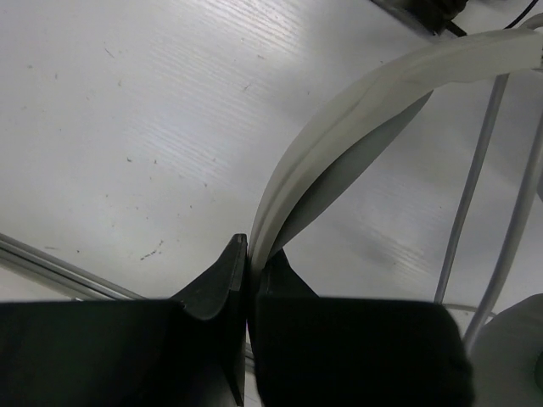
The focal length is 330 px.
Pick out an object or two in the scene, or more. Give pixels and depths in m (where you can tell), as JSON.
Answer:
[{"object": "counter", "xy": [127, 102], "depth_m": 0.287}, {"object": "wide pale band", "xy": [340, 127]}]

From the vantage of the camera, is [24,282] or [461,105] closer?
[461,105]

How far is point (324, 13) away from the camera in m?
0.24

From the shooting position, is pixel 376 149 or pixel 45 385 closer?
pixel 45 385

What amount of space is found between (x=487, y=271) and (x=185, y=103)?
324mm

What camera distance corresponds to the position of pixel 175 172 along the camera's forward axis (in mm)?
313

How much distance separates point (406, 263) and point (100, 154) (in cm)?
31.4

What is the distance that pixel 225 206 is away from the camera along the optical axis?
32.3 centimetres

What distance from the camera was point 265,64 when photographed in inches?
10.26

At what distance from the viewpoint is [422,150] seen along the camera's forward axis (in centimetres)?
27.7

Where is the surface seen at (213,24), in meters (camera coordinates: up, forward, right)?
(0.139, 0.252, -0.044)

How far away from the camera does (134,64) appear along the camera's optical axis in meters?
0.27

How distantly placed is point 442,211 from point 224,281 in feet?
0.87

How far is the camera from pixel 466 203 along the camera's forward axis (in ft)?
0.96

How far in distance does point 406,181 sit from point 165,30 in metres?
0.23

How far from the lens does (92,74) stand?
280 mm

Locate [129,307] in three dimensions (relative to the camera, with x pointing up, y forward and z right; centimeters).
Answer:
(-1.1, 3.5, -1.5)

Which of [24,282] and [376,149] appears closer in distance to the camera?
[376,149]
